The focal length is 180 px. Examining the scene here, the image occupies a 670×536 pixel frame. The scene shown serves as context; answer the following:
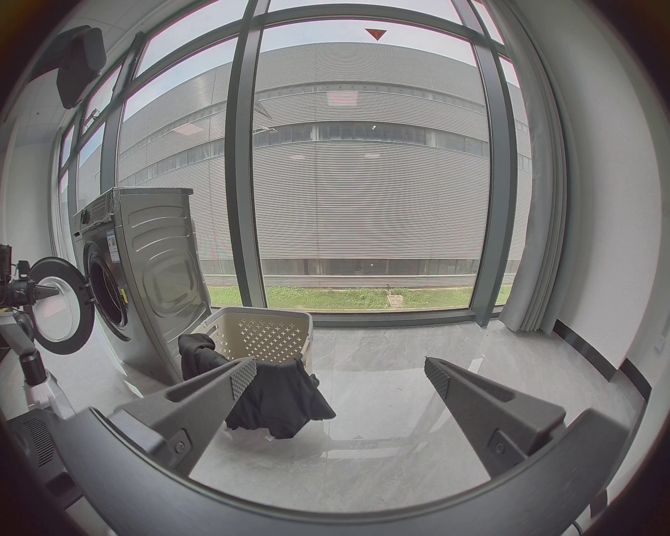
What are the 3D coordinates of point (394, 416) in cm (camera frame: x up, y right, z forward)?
(-55.1, 21.9, 53.4)

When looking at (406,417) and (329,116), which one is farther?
(329,116)

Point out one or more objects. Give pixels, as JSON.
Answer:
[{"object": "curtain", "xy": [541, 210]}]

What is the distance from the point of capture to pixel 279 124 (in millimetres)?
788

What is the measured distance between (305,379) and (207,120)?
56.27 inches

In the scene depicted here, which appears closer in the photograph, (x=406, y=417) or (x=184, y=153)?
(x=406, y=417)

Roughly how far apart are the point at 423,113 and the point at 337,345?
1366 millimetres

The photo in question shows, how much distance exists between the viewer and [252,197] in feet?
3.031

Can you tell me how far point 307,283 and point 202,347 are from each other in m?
0.712

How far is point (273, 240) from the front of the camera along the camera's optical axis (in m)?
1.005

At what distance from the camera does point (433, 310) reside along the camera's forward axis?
1130 mm

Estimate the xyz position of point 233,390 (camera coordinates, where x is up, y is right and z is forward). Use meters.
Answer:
(-0.062, -0.051, 0.073)

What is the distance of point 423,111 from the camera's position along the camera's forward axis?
73.6cm

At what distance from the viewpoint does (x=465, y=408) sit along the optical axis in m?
0.057

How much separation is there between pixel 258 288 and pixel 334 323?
512 millimetres

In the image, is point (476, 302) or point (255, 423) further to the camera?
point (476, 302)

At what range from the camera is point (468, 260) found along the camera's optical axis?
1.018 metres

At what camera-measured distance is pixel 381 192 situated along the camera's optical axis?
902 mm
